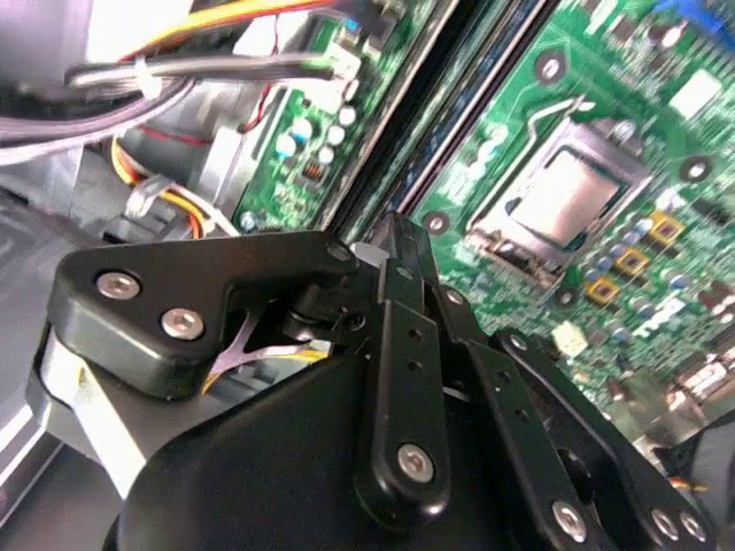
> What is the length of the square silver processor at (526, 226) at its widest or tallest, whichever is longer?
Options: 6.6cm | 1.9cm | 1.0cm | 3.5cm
6.6cm
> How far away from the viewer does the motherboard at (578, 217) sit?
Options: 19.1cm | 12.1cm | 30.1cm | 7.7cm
19.1cm
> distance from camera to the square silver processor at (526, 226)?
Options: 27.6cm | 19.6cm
19.6cm
